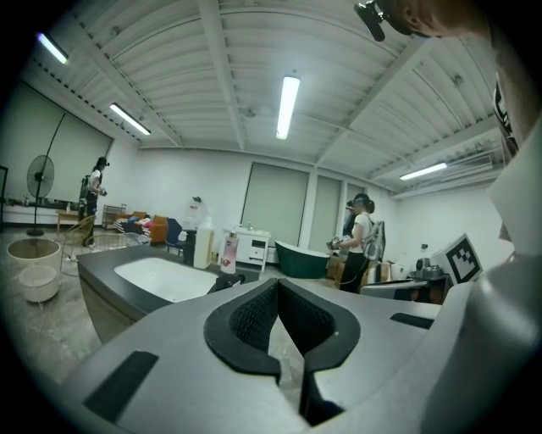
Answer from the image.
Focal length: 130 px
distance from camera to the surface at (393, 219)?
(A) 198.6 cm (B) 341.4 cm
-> (B) 341.4 cm
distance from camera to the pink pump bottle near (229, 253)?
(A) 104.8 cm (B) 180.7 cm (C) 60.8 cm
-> (C) 60.8 cm
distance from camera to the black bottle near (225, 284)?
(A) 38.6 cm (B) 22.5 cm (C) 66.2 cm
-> (A) 38.6 cm
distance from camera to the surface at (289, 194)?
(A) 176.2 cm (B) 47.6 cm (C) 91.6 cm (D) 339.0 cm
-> (D) 339.0 cm
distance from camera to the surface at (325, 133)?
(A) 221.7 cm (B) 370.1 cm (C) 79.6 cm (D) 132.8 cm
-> (A) 221.7 cm
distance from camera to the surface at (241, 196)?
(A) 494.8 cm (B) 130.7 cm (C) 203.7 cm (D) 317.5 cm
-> (D) 317.5 cm
